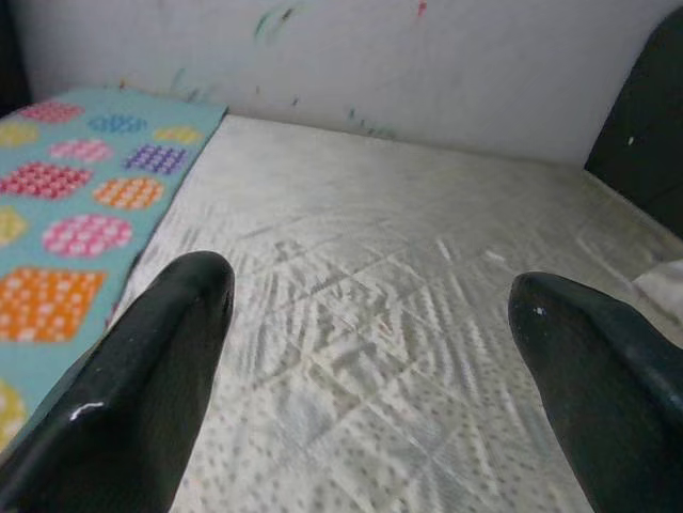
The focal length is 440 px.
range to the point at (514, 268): 33.2 inches
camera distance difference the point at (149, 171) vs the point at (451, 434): 15.9 inches
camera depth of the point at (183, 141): 41.5 inches
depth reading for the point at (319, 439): 18.3 inches
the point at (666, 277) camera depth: 32.0 inches
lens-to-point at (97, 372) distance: 2.4 inches
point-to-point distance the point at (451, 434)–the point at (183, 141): 35.4 inches
